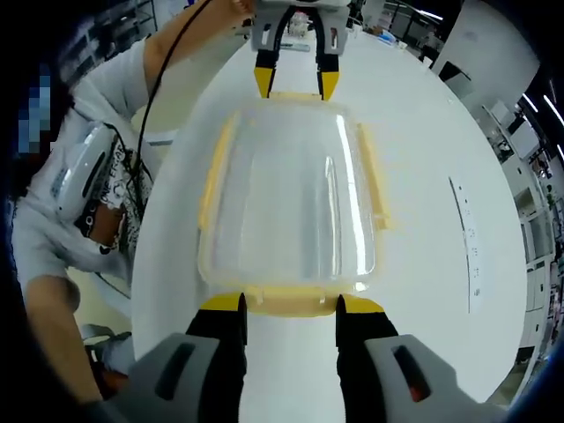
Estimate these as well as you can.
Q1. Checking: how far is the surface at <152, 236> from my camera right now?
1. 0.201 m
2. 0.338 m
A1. 1

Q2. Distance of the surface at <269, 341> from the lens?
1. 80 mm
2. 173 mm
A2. 2

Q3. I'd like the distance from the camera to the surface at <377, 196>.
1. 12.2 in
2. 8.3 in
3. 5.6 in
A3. 3

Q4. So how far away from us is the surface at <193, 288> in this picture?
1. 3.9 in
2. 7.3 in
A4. 2

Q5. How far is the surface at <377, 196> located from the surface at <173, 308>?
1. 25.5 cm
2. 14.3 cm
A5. 1

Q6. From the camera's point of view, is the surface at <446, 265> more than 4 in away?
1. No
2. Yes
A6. 2

